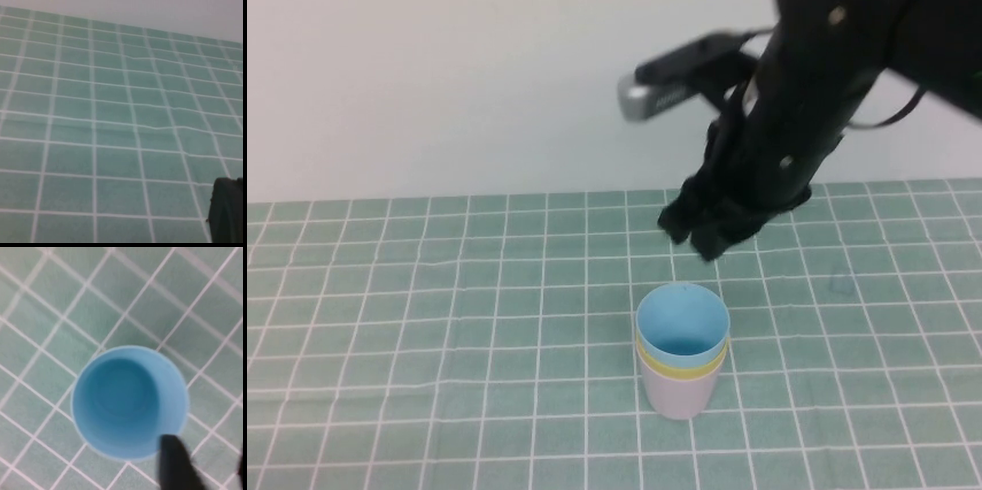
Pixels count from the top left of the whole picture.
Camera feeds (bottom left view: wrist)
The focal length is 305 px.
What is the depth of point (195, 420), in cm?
32.2
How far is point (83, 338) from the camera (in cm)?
31.5
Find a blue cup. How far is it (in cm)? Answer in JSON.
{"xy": [130, 401], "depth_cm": 31.3}
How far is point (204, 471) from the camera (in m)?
0.328
